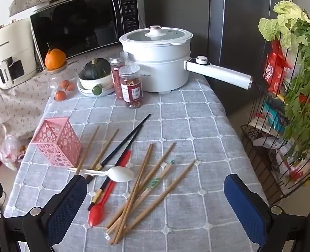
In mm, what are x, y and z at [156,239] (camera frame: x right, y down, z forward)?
(2, 188, 227)

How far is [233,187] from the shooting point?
9.0cm

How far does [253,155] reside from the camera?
1.574 ft

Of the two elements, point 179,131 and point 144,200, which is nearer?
point 144,200

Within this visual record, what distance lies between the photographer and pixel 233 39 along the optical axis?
536mm

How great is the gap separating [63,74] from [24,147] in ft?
1.462

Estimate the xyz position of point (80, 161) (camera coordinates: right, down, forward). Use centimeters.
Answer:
(-17.7, 8.3, 35.5)

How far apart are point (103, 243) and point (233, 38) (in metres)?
0.747

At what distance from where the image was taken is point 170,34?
0.466 meters

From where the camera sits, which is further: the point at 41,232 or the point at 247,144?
the point at 247,144

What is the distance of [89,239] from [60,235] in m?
0.230

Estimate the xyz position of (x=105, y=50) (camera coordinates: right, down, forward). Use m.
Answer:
(-0.223, -0.343, 0.667)

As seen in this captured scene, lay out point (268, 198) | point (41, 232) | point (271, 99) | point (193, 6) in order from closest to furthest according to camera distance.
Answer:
point (41, 232), point (271, 99), point (268, 198), point (193, 6)

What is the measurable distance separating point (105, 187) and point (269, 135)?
18.44 inches

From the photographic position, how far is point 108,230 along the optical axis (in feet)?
0.777

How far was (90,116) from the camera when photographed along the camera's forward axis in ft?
1.541

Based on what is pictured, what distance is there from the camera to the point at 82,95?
560 mm

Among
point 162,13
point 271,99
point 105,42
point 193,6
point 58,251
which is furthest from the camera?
point 162,13

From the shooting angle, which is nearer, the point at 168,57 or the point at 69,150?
the point at 69,150

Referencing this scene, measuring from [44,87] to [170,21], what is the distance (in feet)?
2.232

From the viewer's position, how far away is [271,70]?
34.1cm

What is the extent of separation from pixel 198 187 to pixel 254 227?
24.7cm

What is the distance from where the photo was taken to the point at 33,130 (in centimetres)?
62.0
